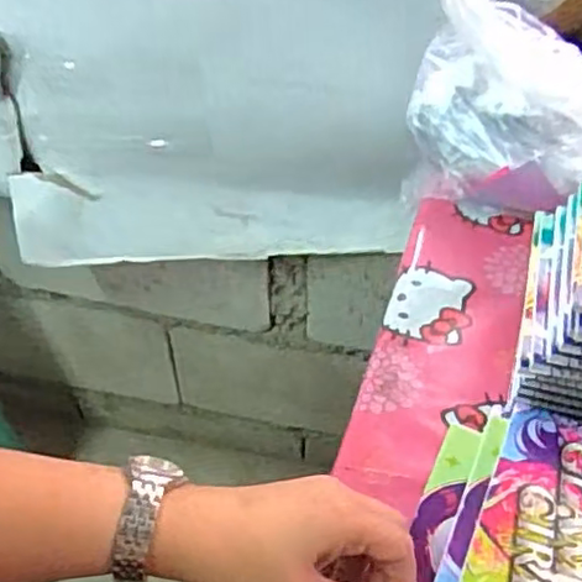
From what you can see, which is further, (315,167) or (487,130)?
(315,167)

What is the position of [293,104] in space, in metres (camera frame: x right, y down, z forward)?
(0.006, -0.203, 0.897)

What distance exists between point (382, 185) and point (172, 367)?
470 millimetres

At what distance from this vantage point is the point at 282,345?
1120 mm

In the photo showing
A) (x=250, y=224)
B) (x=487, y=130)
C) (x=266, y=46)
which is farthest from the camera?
(x=250, y=224)

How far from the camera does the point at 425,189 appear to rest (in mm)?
711

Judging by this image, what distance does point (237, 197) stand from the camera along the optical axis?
0.957 meters

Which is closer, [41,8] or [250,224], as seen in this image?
[41,8]

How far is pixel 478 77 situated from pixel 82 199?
0.516 m

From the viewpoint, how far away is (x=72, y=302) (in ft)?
3.850

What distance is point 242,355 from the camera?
1166 mm

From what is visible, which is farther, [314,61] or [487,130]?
[314,61]

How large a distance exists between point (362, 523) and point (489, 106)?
0.407 meters

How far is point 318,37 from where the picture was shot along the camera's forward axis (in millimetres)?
850

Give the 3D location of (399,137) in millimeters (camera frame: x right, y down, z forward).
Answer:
(126, -170, 893)

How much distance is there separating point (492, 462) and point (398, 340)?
159 mm

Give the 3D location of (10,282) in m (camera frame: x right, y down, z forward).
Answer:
(-0.404, -0.006, 1.180)

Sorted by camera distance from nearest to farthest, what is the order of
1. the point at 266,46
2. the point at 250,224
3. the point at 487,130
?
the point at 487,130 → the point at 266,46 → the point at 250,224

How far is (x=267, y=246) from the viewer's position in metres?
0.979

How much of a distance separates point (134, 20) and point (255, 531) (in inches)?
25.81

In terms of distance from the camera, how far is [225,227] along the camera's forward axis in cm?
97.7

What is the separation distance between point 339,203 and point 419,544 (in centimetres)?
58.0

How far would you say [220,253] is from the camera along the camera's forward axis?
99.2 centimetres
